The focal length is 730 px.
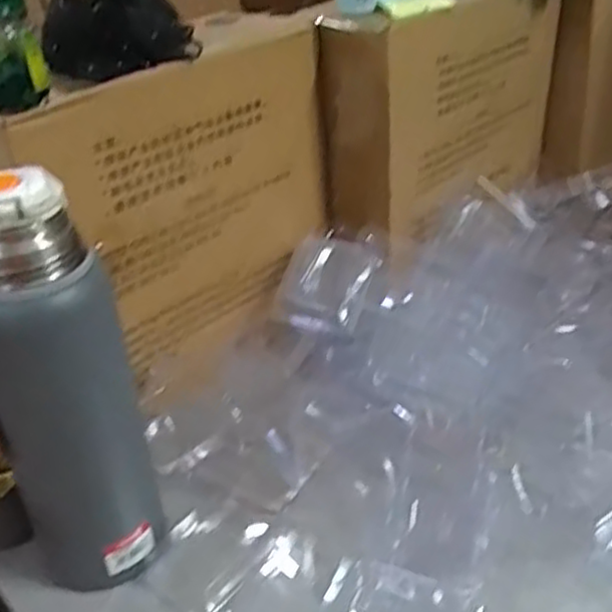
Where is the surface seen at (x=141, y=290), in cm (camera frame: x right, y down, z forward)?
(-12.6, -1.2, 56.1)

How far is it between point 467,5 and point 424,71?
0.226 ft

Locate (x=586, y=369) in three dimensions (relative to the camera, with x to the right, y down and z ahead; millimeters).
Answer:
(210, 48, 559)

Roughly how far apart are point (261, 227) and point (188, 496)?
0.232 metres

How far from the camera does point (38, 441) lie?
0.438 metres

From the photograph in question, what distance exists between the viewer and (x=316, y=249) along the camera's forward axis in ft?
2.220

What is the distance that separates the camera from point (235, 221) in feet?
2.009

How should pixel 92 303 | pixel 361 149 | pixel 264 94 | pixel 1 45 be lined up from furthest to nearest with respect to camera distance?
1. pixel 361 149
2. pixel 264 94
3. pixel 1 45
4. pixel 92 303

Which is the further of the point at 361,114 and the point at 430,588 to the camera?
the point at 361,114

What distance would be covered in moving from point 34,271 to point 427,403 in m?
0.300

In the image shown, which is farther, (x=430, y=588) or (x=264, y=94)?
(x=264, y=94)

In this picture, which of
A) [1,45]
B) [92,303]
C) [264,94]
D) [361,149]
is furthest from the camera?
[361,149]

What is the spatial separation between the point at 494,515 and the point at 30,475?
0.297 m

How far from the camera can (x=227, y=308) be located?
2.080ft

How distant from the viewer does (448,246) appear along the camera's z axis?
0.672m

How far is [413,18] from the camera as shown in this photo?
0.588 m

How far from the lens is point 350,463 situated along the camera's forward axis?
0.523 metres

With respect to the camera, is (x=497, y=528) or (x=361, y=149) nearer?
(x=497, y=528)

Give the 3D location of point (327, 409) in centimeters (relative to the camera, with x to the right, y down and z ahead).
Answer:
(1.6, 7.7, 54.5)

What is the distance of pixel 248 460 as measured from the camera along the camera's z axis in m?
0.571

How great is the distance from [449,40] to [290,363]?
12.06 inches

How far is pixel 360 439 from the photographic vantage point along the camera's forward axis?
533 millimetres

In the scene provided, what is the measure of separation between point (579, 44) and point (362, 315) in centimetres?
39.0
